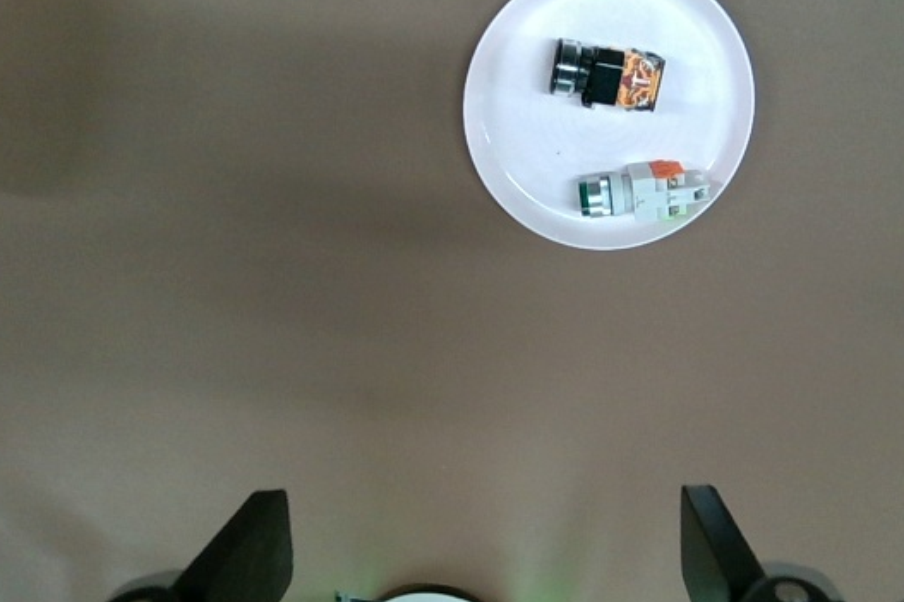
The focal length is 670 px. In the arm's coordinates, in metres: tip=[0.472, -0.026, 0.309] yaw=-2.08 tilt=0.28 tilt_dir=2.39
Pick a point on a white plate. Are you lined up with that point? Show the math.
White plate: at (551, 162)
Where the gripper would land: (538, 174)
Gap right in the image: about 0.009 m
Gap up in the image: about 0.008 m
Image right, in the arm's axes = (cos(yaw), sin(yaw)) = (cos(-2.08), sin(-2.08)) = (-0.487, -0.873)
Image up, in the arm's axes = (-sin(yaw), cos(yaw)) = (0.873, -0.487)
Move = gap right * image right + gap up * image up = 0.009 * (-0.487, -0.873) + 0.008 * (0.873, -0.487) = (0.003, -0.012) m
Goal = tip + move = (0.472, -0.026) + (0.003, -0.012) = (0.475, -0.038) m
Distance to move = sqrt(0.003^2 + (-0.012)^2) = 0.012 m
Lined up (within 0.02 m)? 0.012 < 0.02, so yes
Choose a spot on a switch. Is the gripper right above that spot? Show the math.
Switch: at (608, 72)
Where the gripper would land: (538, 174)
Gap right in the image: about 0.043 m
Gap up in the image: about 0.070 m
Image right, in the arm's axes = (cos(yaw), sin(yaw)) = (cos(-2.08), sin(-2.08)) = (-0.487, -0.873)
Image up, in the arm's axes = (-sin(yaw), cos(yaw)) = (0.873, -0.487)
Move = gap right * image right + gap up * image up = 0.043 * (-0.487, -0.873) + 0.070 * (0.873, -0.487) = (0.040, -0.072) m
Goal = tip + move = (0.472, -0.026) + (0.040, -0.072) = (0.512, -0.098) m
Distance to move = sqrt(0.040^2 + (-0.072)^2) = 0.082 m
Lined up (within 0.02 m)? 0.082 >= 0.02, so no
